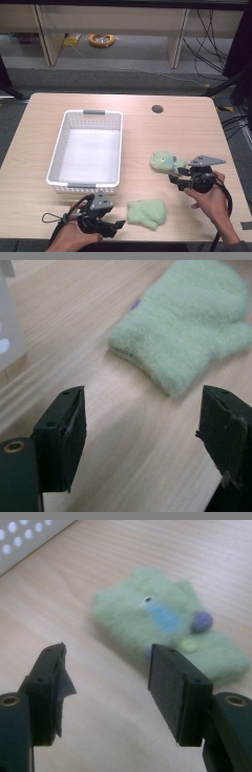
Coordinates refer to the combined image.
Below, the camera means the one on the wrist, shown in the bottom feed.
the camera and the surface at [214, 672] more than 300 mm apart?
no

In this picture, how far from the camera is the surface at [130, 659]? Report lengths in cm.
about 17.6 cm

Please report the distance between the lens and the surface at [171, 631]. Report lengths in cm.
about 16.8 cm

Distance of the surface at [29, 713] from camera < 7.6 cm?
yes

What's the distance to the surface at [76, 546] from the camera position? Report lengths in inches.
about 9.9 in

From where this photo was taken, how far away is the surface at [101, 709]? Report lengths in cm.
about 15.3 cm

